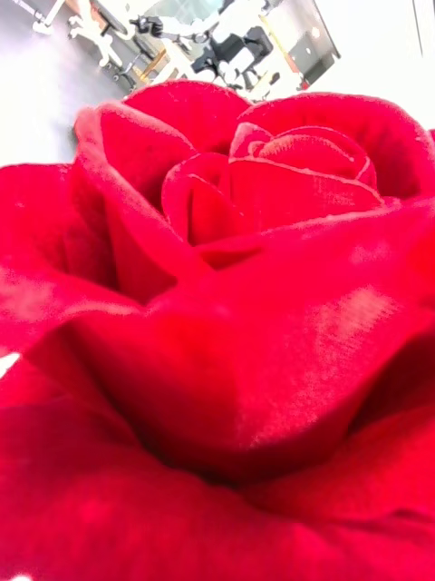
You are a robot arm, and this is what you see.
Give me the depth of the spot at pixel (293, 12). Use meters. 5.295 m
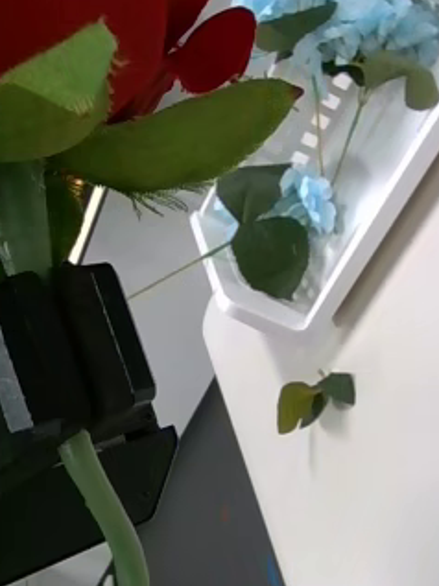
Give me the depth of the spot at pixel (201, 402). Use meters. 3.005 m
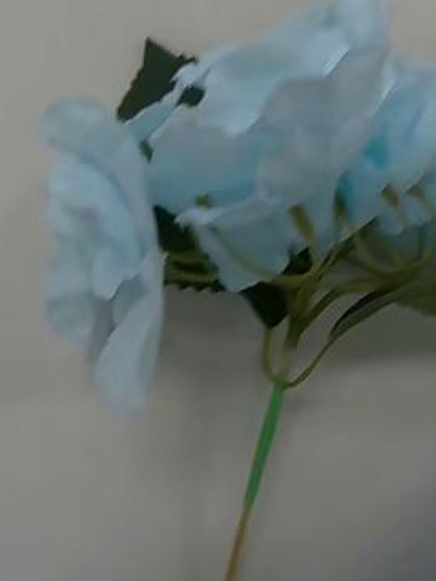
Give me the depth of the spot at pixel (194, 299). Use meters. 0.236 m
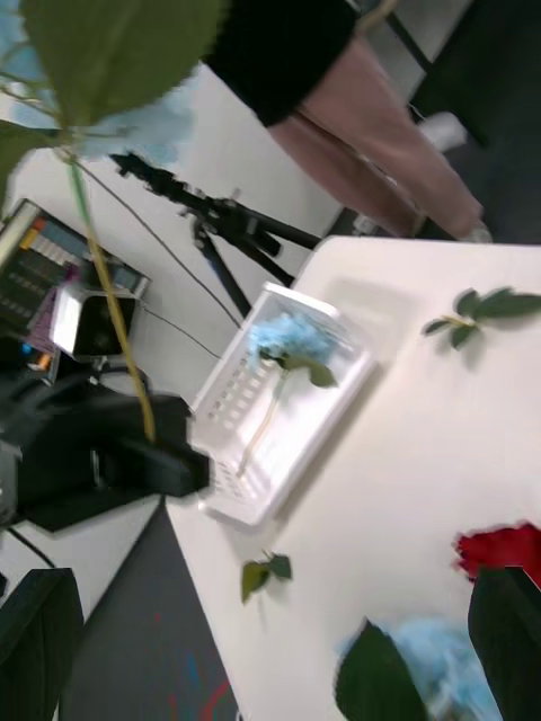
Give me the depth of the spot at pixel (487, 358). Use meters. 0.544 m
